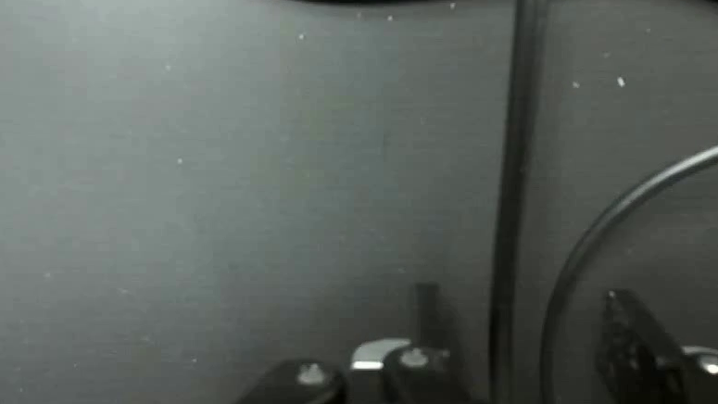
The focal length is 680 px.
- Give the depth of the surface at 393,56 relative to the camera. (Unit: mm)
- approximately 191 mm
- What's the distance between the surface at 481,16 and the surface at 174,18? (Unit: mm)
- approximately 83 mm
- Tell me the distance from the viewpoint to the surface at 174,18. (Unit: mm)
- approximately 189 mm
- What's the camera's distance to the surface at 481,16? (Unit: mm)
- approximately 190 mm
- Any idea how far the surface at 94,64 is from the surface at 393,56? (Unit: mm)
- approximately 80 mm
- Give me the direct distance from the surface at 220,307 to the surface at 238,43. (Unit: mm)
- approximately 73 mm
